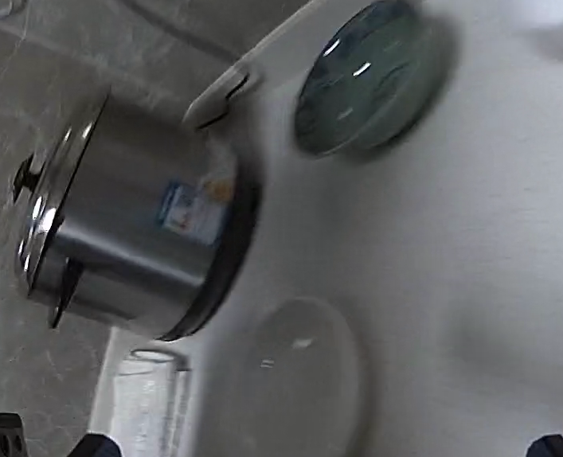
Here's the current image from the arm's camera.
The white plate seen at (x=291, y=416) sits 30.6 cm from the camera.
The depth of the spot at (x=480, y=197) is 25.9 cm.
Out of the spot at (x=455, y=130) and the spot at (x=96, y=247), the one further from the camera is the spot at (x=96, y=247).
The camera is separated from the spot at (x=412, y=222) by 29.9 cm.
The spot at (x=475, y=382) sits 20.9 cm from the camera.
